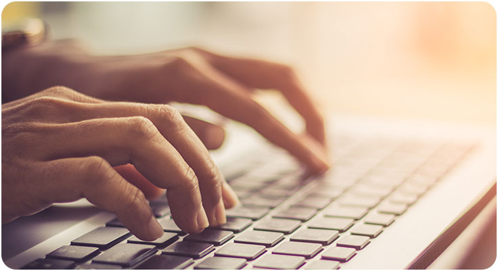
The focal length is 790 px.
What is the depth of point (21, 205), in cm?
21.2
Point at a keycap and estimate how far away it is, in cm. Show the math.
Pixel: (125, 254)
Endpoints: (92, 261), (156, 249)
Apparent span = √((156 - 92)² + (261 - 249)²) = 65 px
True span ≈ 1.7 cm
Depth = focal length · true span / apparent span = 790 · 1.7 / 65 = 20.7 cm
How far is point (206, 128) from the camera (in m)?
0.29
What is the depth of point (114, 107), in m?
0.23
